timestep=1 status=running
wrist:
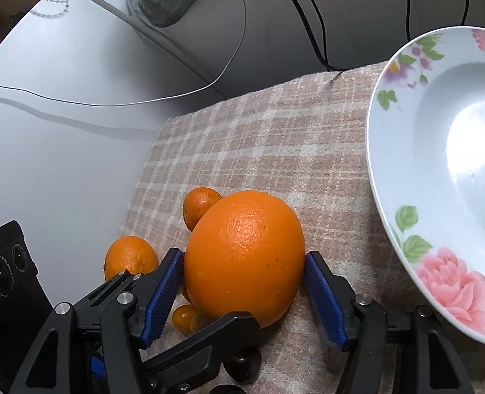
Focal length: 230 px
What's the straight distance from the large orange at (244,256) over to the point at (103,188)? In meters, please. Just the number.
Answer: 0.33
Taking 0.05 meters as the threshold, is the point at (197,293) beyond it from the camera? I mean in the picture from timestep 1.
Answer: Yes.
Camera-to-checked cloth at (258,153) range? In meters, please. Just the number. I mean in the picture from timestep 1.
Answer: 0.19
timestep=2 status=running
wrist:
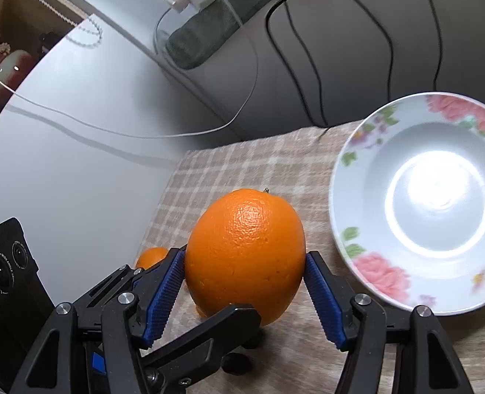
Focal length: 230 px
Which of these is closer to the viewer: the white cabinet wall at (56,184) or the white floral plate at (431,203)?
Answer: white floral plate
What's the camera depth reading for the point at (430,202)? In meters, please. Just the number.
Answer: 0.13
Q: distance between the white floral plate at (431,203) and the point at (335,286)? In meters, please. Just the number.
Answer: 0.12
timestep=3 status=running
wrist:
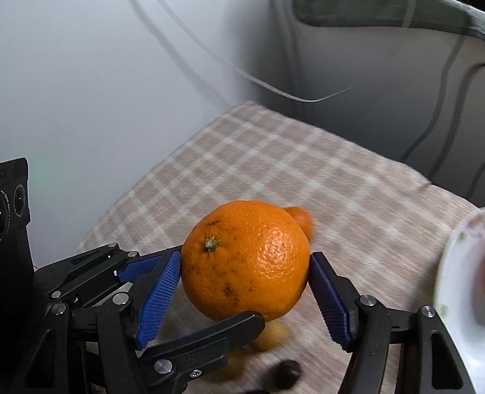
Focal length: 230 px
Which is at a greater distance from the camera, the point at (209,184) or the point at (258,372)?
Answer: point at (209,184)
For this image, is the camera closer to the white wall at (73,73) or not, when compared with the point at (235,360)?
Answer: No.
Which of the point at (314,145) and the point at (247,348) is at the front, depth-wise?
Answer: point at (247,348)
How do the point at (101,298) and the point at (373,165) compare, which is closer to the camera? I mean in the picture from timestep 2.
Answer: point at (101,298)
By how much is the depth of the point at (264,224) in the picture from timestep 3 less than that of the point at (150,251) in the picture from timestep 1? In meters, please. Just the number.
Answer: 0.11
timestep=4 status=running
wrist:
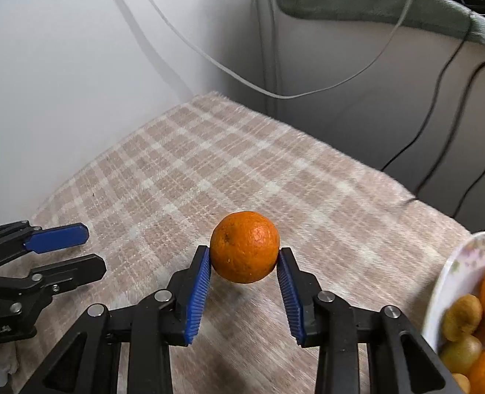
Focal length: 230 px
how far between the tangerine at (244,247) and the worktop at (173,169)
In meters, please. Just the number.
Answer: 0.15
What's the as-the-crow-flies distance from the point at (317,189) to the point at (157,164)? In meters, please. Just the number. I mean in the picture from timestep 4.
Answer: 0.17
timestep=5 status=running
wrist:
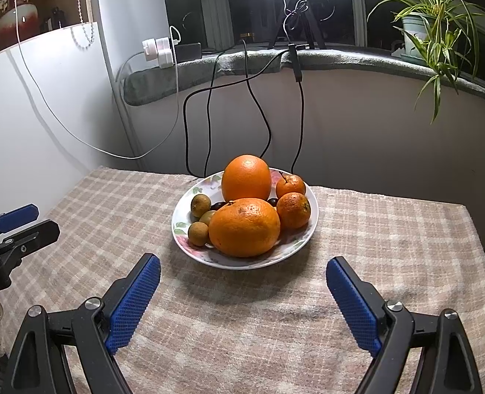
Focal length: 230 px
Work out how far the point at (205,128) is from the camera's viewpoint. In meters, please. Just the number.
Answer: 0.49
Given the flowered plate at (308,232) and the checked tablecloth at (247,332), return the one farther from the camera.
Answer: flowered plate
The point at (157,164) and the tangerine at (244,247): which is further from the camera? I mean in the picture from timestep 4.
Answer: point at (157,164)
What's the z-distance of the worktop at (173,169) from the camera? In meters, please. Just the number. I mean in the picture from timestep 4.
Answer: 0.23
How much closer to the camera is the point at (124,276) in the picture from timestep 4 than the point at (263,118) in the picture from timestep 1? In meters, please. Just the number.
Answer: 0.05
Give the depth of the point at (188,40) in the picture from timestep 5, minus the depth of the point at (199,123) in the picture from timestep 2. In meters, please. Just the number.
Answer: 0.45
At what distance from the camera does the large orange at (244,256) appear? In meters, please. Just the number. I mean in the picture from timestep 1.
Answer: 0.10
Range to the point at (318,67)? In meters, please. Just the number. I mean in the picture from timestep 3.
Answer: 0.36
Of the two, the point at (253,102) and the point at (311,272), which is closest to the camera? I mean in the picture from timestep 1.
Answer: point at (311,272)
